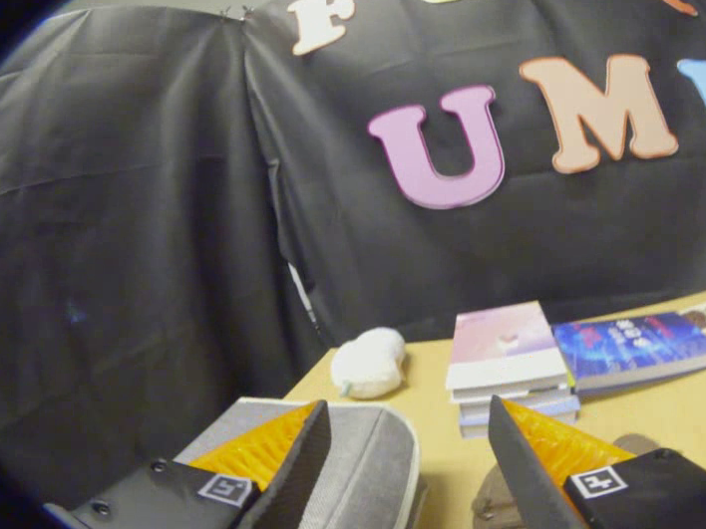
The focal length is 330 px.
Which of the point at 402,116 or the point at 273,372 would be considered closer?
the point at 402,116

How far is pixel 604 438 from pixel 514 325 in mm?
267

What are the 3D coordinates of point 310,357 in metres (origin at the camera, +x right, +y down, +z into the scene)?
(-0.137, 0.319, 0.957)

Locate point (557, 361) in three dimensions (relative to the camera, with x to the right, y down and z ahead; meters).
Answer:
(0.262, 0.145, 0.348)

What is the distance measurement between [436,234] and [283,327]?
512mm

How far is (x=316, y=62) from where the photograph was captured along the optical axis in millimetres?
772

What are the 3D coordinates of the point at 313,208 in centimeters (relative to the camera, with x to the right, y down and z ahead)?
(-11.4, -17.9, 90.8)

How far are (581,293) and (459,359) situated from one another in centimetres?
50.4

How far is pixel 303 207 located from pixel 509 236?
561 mm

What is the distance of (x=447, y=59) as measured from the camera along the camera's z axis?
63.2 centimetres

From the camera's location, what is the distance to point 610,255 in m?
0.620

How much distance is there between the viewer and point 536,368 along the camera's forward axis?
35.2 cm

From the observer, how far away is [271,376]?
82.9cm

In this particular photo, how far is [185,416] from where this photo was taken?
55.1 centimetres

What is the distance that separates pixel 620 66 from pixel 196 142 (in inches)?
41.76

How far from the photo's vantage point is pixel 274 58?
0.803 metres

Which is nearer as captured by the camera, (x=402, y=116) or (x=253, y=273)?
(x=402, y=116)

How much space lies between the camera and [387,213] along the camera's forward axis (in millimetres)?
848

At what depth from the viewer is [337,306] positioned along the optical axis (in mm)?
978

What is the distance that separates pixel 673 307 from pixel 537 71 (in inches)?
27.36

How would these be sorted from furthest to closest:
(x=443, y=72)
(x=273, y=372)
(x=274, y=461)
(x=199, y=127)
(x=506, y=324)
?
1. (x=273, y=372)
2. (x=199, y=127)
3. (x=443, y=72)
4. (x=506, y=324)
5. (x=274, y=461)

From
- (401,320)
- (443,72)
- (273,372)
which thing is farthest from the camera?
(401,320)

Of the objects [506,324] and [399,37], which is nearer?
[506,324]
